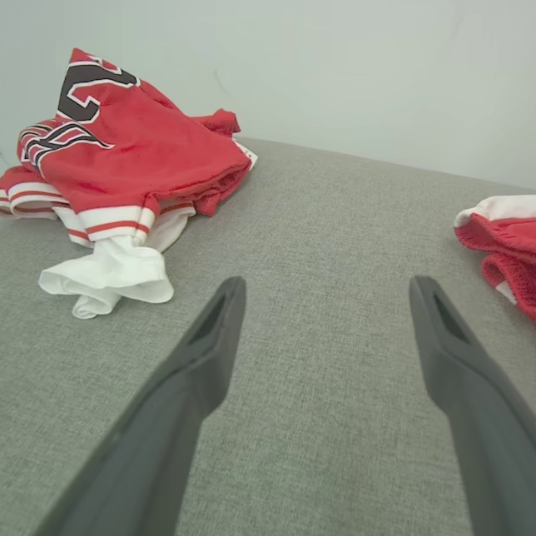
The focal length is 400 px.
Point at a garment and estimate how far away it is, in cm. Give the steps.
Pixel: (131, 166)
Edge pixels: (21, 132), (181, 231)
Size in pixels = sqrt((181 - 21)^2 + (231 - 132)^2) = 188 px
Physical size: about 13.1 cm
Depth = focal length * physical size / size in pixels = 400 * 13.1 / 188 = 27.9 cm
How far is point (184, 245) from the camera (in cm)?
27.6
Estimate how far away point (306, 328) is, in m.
0.223
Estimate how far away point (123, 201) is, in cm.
23.6
